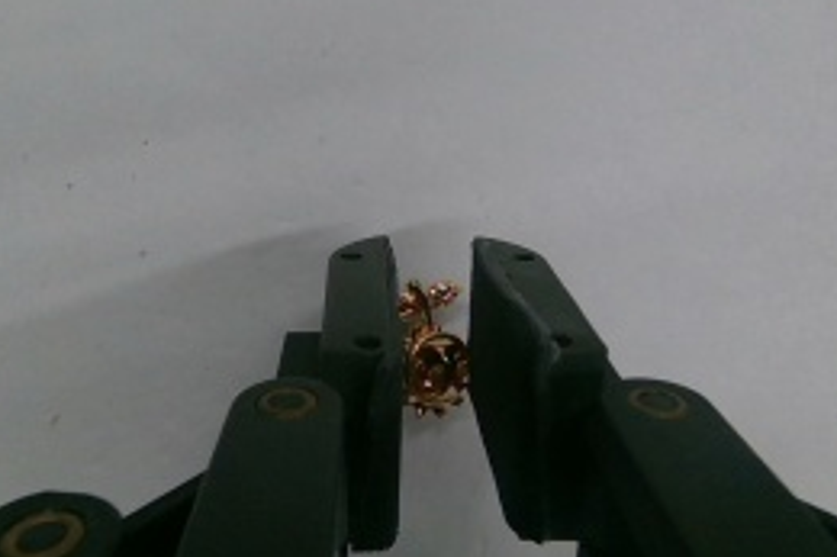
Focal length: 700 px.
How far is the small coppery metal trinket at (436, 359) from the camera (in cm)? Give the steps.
Actual size ≈ 1.9 cm
Endpoints: (430, 289), (441, 414)
Size in pixels = sqrt((441 - 430)^2 + (414 - 289)^2) = 125 px
Distance = focal length * actual size / size in pixels = 700 * 1.9 / 125 = 10.6 cm
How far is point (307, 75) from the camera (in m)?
0.12
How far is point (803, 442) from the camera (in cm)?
13.1
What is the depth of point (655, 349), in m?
0.13
